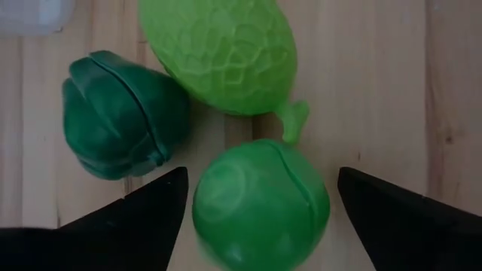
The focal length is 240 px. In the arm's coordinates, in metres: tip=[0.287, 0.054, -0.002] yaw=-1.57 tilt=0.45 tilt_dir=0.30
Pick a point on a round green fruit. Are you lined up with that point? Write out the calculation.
Round green fruit: pixel (259, 203)
Going straight down, the gripper lands at: (265, 180)
Offset right in the image ≈ 0.000 m
Offset up in the image ≈ -0.004 m
Image right, in the arm's axes = (cos(yaw), sin(yaw)) = (cos(-1.57), sin(-1.57)) = (0.001, -1.000)
Image up, in the arm's axes = (-sin(yaw), cos(yaw)) = (1.000, 0.001)
Move = offset right · image right + offset up · image up = 0.000 · (0.001, -1.000) + (-0.004) · (1.000, 0.001) = (-0.004, 0.000) m
Target = tip + move = (0.287, 0.054) + (-0.004, 0.000) = (0.283, 0.054) m
Distance to move = √((-0.004)² + 0.000²) = 0.004 m
Lined up (within 0.02 m)? 0.004 < 0.02, so yes
